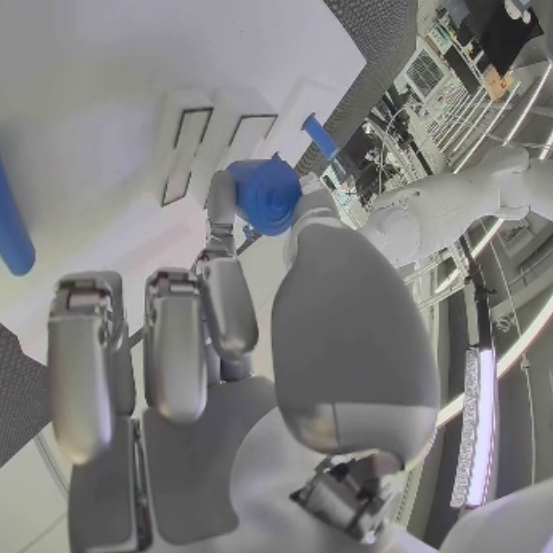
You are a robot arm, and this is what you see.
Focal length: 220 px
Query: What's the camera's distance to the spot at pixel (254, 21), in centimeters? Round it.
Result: 8cm
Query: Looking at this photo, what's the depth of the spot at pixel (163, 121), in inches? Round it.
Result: 3in
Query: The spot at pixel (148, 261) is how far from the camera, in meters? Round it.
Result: 0.18m
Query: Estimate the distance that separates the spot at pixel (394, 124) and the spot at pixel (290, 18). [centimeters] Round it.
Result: 73cm
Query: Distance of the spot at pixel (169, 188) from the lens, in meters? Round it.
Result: 0.11m
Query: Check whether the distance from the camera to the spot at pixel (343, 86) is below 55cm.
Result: Yes
